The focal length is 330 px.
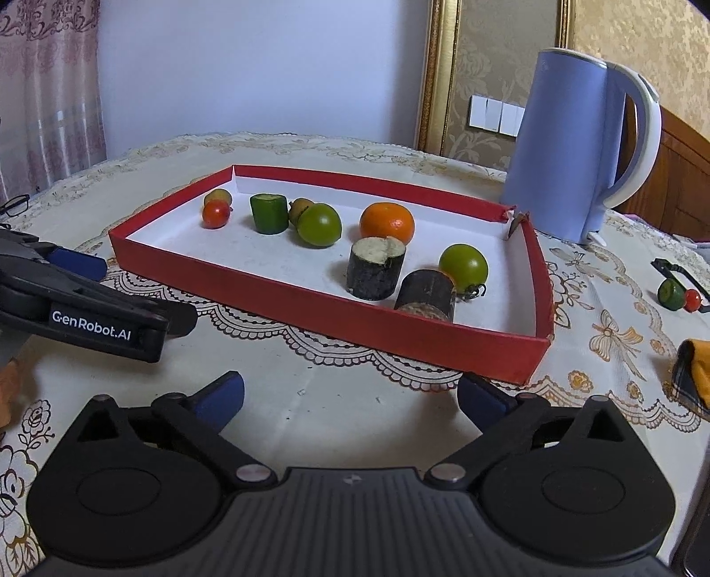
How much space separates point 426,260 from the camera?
25.6 cm

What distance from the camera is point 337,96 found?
84.7cm

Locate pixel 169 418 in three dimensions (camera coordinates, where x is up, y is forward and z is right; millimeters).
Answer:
(-31, 72, -47)

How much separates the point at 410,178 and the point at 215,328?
1.164 feet

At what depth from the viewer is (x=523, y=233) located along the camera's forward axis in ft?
0.86

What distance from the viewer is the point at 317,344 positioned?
18.2 centimetres

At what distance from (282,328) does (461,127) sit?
815 millimetres

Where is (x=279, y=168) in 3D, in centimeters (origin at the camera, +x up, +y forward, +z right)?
(13.9, 33.6, -7.8)

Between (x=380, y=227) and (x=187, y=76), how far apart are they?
105.9cm

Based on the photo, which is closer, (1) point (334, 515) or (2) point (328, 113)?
(1) point (334, 515)

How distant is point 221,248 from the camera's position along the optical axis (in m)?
0.26

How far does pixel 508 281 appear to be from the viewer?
240 millimetres

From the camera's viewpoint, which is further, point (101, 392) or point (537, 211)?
point (537, 211)

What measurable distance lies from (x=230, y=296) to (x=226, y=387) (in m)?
0.09

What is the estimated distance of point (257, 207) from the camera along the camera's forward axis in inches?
10.33

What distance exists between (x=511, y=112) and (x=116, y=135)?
1.39 metres

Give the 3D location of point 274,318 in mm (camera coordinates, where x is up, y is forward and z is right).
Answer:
(-13, 190, -45)

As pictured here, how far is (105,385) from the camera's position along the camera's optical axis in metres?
0.14

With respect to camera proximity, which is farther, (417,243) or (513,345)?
(417,243)

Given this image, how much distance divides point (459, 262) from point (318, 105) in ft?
2.86

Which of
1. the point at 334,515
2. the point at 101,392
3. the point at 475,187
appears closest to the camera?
the point at 334,515

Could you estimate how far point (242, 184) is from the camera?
35.3 centimetres

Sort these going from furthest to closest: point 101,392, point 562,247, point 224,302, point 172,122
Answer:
1. point 172,122
2. point 562,247
3. point 224,302
4. point 101,392
